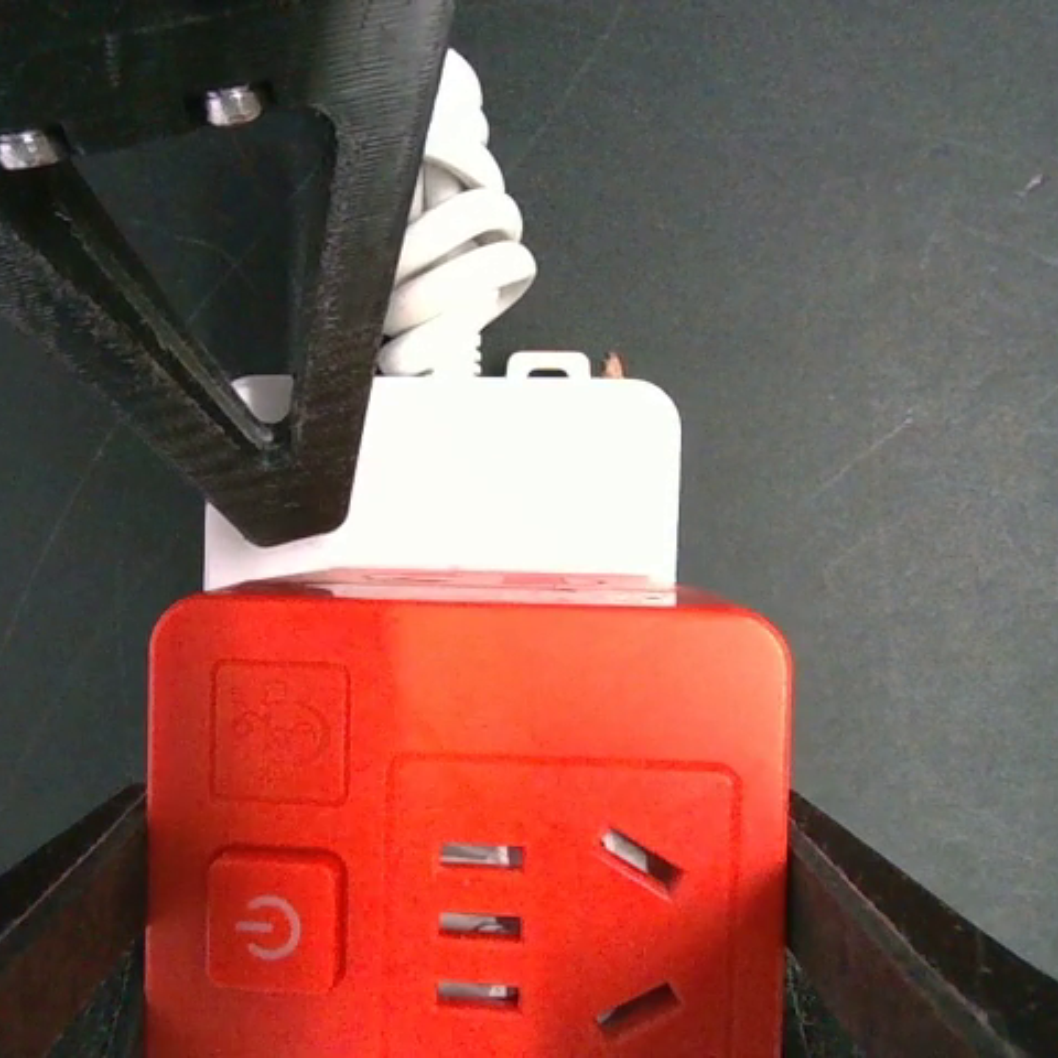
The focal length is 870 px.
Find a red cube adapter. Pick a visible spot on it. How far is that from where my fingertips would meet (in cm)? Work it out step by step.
Where the fingertips would meet: at (459, 834), depth ≈ 9.6 cm
Red cube adapter: at (468, 814), depth ≈ 7.8 cm
Ahead = object depth − fingertip depth = 7.8 − 9.6 = -1.8 cm
Right of the fingertips ≈ 0.1 cm
Down from the fingertips ≈ -0.8 cm
Total distance = √(ahead² + right² + down²) = √((-1.8)² + 0.1² + (-0.8)²) = 2.0 cm
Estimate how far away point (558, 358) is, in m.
0.146
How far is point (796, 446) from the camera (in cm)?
16.3
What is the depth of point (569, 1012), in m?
0.077
